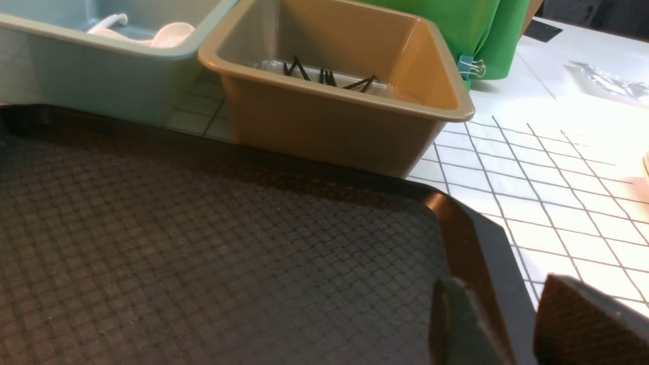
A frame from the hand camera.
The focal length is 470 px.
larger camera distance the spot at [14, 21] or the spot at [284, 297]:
the spot at [14, 21]
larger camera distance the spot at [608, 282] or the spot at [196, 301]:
the spot at [608, 282]
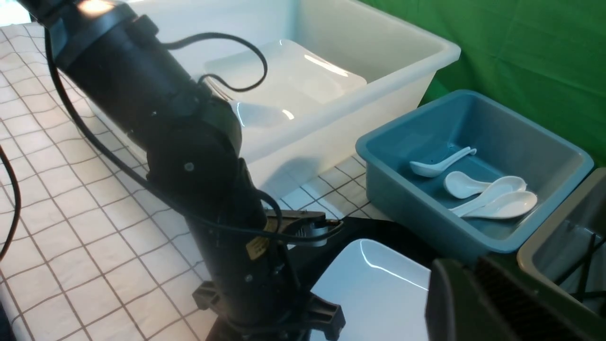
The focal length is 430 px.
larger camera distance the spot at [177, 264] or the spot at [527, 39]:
the spot at [527, 39]
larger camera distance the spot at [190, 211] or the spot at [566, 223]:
the spot at [566, 223]
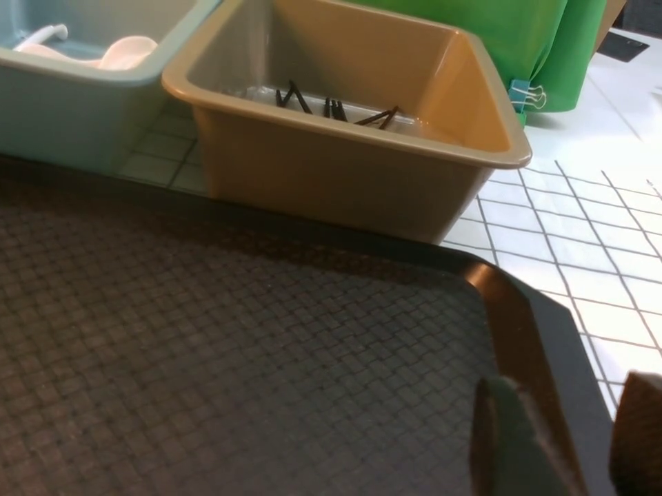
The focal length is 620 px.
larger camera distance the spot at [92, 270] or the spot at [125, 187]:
the spot at [125, 187]
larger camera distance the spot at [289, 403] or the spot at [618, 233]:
the spot at [618, 233]
